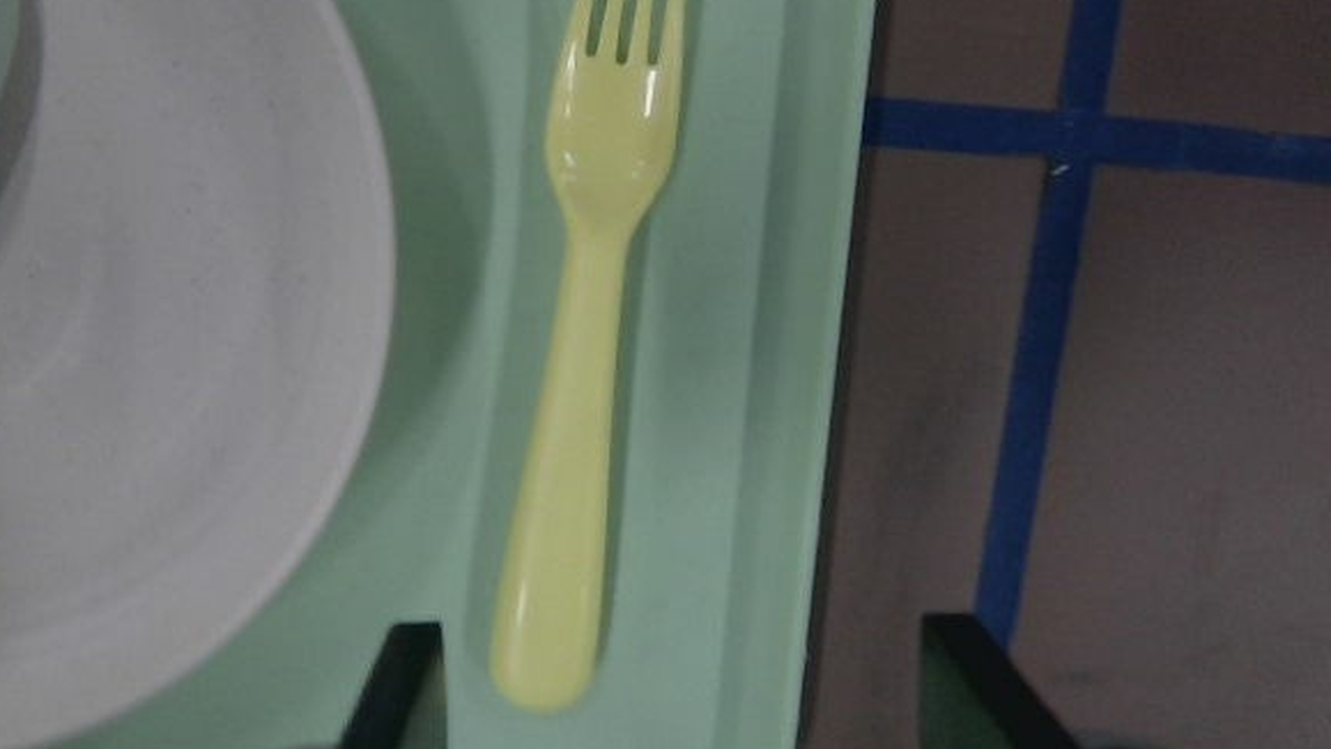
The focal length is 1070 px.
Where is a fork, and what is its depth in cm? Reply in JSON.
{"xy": [619, 76], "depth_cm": 20.9}
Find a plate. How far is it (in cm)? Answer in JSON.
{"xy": [173, 306], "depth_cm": 21.5}
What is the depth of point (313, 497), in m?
0.213
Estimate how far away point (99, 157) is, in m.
0.211
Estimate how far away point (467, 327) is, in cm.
21.8
